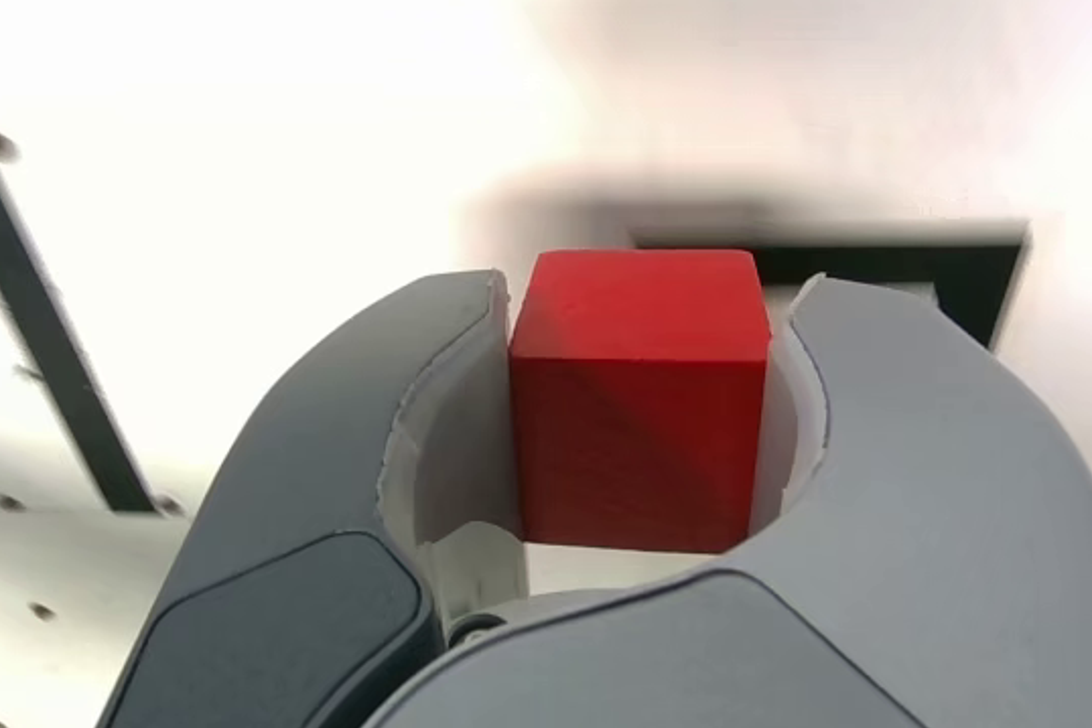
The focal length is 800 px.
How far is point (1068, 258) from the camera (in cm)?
19.6
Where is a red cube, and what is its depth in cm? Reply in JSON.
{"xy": [660, 382], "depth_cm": 11.2}
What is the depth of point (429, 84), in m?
0.188
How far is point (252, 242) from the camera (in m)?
0.218
